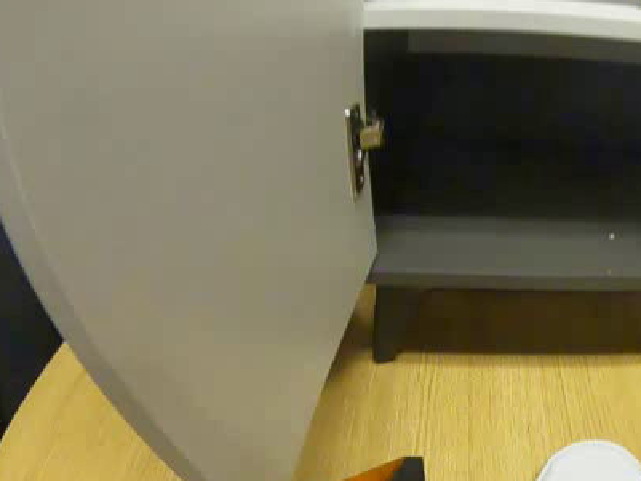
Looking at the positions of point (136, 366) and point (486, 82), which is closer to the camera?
point (136, 366)

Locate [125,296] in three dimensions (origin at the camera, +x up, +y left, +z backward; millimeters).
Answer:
(-19, 65, -157)

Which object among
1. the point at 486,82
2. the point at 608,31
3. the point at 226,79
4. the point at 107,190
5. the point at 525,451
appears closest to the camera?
the point at 107,190

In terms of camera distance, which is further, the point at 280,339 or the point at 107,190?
the point at 280,339

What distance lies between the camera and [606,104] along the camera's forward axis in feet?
1.688

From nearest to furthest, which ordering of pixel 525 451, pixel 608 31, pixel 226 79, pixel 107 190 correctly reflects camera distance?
pixel 107 190 < pixel 226 79 < pixel 608 31 < pixel 525 451

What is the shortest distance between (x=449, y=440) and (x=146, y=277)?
0.299 metres

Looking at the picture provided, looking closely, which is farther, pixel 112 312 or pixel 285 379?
pixel 285 379

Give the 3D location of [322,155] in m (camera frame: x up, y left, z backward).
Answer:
(0.054, 0.001, -0.294)

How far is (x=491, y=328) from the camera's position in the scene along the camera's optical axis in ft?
1.524

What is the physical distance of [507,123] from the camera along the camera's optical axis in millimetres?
572

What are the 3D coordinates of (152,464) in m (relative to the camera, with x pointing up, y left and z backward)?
(-0.214, 0.173, -0.407)

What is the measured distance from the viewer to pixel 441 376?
1.396 feet

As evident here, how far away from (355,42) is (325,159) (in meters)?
0.093

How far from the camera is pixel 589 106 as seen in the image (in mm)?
524

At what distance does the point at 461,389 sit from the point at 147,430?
0.309m

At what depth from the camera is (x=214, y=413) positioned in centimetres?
20.3

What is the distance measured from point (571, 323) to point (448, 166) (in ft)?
0.736

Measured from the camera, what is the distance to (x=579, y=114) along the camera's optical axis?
53.3 cm

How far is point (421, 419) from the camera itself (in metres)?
0.390

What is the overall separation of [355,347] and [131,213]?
35.5 cm

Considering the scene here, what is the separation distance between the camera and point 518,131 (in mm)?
572

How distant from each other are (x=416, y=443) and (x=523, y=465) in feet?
0.280
